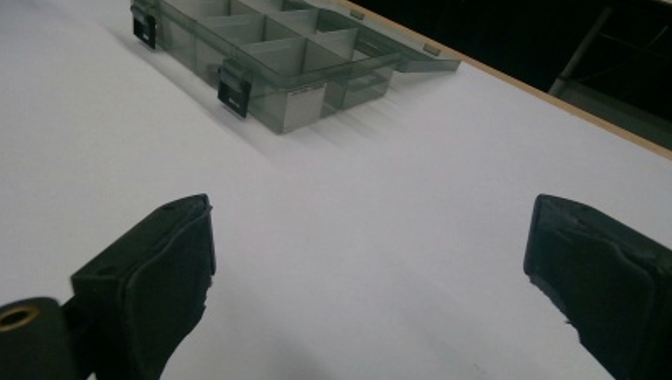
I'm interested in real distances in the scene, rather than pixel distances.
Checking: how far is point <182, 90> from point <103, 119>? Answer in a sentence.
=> Measured point to point, point <182, 90> and point <103, 119> are 5.9 centimeters apart.
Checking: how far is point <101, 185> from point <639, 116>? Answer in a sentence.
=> Measured point to point, point <101, 185> and point <639, 116> are 172.6 centimeters apart.
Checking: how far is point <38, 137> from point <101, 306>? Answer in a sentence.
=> Measured point to point, point <38, 137> and point <101, 306> are 18.7 centimeters apart.
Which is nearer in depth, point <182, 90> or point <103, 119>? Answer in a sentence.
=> Comparing point <182, 90> with point <103, 119>, the nearer to the camera is point <103, 119>.
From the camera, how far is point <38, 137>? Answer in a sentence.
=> The depth of point <38, 137> is 19.2 centimeters.
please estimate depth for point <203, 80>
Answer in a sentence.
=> From the lens, point <203, 80> is about 27.2 centimeters away.
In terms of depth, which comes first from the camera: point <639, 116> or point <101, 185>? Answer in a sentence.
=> Out of point <639, 116> and point <101, 185>, closest to the camera is point <101, 185>.
